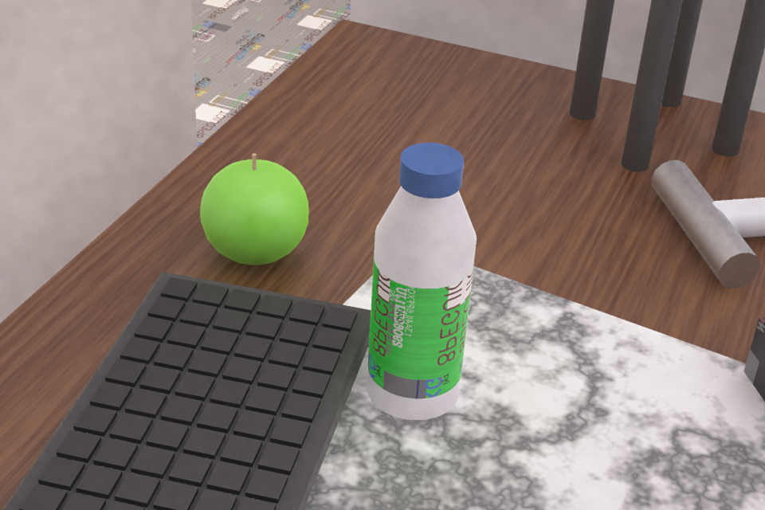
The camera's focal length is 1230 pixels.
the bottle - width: 0.049 m
